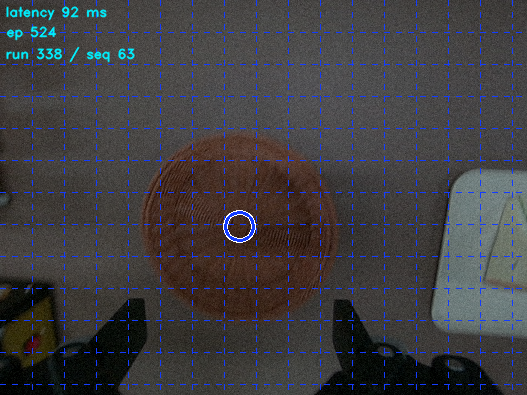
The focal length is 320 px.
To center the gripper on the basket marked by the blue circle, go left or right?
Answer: left
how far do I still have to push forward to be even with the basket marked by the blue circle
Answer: ~34.8cm
